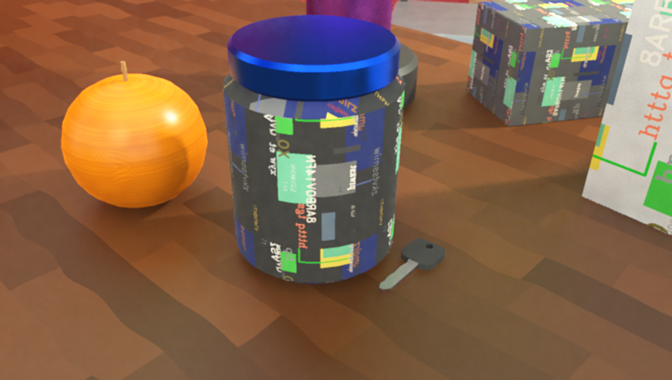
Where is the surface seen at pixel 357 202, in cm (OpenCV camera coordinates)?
(0.9, 0.5, 26.0)

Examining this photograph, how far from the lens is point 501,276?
292mm

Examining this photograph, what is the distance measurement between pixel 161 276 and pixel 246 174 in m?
0.071

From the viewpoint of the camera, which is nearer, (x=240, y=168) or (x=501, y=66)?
(x=240, y=168)

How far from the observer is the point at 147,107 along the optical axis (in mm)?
302

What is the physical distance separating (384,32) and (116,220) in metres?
0.177

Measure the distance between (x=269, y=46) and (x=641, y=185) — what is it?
0.216 metres

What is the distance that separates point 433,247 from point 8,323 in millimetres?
199

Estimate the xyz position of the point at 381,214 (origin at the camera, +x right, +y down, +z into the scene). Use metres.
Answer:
(0.021, 0.011, 0.275)

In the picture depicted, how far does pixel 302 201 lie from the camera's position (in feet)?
0.835

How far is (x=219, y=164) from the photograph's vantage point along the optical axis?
38.4 centimetres

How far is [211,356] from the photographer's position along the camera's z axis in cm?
24.6

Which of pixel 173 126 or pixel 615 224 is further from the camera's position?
pixel 615 224

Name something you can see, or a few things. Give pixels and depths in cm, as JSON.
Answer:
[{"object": "jar", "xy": [314, 144], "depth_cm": 24.0}]

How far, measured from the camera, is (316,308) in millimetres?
271

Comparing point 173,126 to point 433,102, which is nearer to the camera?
point 173,126

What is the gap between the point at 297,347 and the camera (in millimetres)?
251

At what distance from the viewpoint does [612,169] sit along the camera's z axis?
1.100 feet
